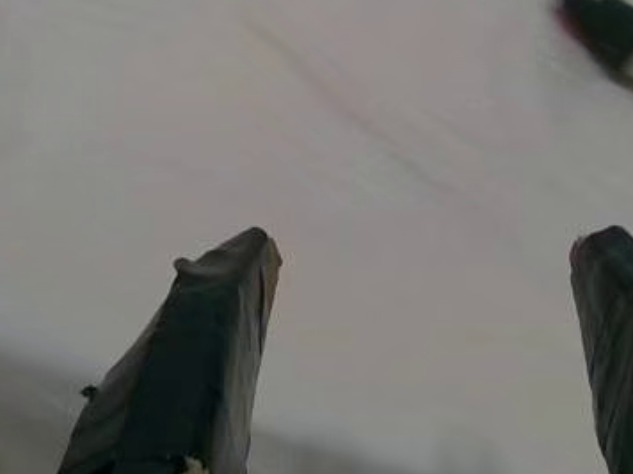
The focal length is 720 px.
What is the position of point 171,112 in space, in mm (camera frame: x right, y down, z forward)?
(-79, -69, 398)

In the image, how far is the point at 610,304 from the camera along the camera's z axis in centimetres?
9.0

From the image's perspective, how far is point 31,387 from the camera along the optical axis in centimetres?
33.2

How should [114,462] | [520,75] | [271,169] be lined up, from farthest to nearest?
[520,75] → [271,169] → [114,462]

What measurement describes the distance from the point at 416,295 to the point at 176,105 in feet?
0.56

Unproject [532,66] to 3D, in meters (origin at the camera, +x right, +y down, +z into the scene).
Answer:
(0.136, -0.106, 0.436)

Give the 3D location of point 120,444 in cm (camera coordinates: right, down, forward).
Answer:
(-1.8, 1.9, 6.8)

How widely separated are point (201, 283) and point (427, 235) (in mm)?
298

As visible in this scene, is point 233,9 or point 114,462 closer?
point 114,462

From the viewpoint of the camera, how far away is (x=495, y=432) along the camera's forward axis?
33.2cm

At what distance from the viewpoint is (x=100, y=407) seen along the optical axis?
0.242 ft

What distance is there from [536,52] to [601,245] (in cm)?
37.9

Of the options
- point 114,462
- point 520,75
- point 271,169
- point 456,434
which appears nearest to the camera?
point 114,462

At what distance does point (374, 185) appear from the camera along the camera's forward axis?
15.23 inches

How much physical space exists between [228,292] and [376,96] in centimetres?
34.7

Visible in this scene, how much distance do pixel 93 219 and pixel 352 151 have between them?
0.460 feet

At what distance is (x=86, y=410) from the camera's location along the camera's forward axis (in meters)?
0.07

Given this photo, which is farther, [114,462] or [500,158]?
[500,158]

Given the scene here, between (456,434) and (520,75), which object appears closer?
(456,434)

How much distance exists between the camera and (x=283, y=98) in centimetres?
41.0

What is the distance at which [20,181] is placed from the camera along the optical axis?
0.37 meters

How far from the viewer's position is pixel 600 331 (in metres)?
0.09
